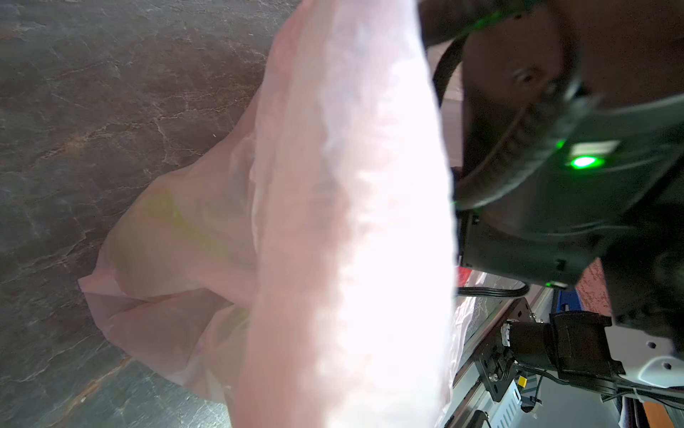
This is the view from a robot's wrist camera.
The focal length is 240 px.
the point at (609,332) vs the point at (67,54) nearer:
point at (67,54)
farther from lens, the point at (68,351) or the point at (495,351):
point at (495,351)
straight-line distance the point at (187,34) to the point at (67,54) (metres):
0.112
